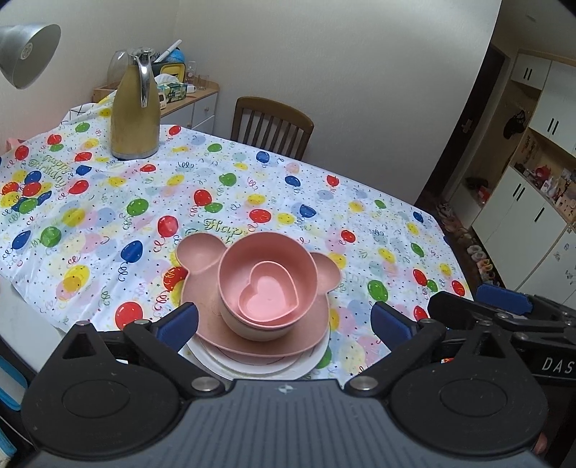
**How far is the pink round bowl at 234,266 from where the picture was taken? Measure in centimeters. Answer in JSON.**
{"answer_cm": 30.7}

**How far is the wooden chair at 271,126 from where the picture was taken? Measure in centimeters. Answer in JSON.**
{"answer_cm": 134.0}

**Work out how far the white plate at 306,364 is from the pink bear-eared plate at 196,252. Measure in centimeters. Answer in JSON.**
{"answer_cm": 21.4}

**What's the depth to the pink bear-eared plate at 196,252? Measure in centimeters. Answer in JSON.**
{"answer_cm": 37.2}

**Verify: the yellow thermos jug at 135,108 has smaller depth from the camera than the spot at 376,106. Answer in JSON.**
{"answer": true}

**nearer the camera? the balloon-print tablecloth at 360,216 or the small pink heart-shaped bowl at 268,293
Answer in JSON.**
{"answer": "small pink heart-shaped bowl"}

